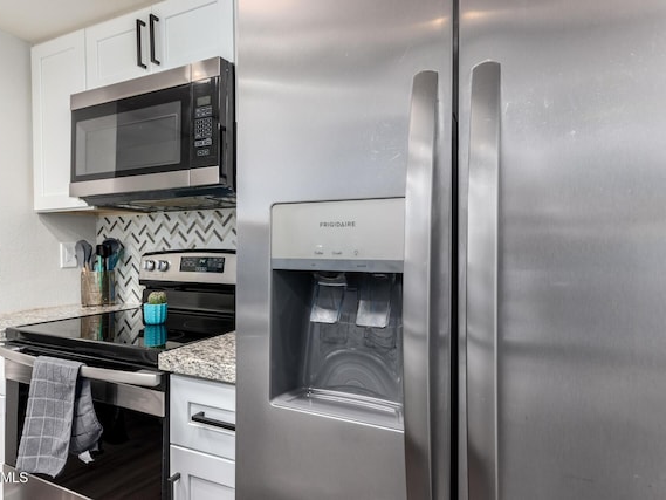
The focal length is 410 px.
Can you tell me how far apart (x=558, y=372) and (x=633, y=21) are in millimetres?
489

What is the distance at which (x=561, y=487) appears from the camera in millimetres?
589

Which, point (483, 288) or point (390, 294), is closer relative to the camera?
point (483, 288)

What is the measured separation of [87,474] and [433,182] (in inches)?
52.1

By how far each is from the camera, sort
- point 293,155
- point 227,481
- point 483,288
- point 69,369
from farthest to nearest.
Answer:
1. point 69,369
2. point 227,481
3. point 293,155
4. point 483,288

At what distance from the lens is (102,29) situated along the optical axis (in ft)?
5.38

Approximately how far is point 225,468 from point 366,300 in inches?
22.7

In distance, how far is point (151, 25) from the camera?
59.7 inches

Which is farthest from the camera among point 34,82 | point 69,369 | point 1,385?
point 34,82

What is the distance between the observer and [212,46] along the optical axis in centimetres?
142

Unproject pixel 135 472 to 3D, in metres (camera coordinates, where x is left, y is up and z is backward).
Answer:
(0.55, -0.62, -1.12)

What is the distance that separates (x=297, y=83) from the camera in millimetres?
775

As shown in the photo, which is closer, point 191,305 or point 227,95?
point 227,95

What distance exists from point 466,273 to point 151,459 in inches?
39.0

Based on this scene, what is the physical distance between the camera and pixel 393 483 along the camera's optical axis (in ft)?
2.23

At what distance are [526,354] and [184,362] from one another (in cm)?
81

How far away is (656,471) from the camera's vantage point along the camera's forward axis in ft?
1.80

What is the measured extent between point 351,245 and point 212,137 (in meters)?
0.84

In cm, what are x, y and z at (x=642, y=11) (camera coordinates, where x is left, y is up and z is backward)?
(-41, 32, -56)

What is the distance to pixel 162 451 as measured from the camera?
1060 millimetres

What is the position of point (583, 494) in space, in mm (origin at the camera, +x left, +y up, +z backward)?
(-350, -343, -580)

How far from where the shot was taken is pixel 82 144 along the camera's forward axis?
161 cm
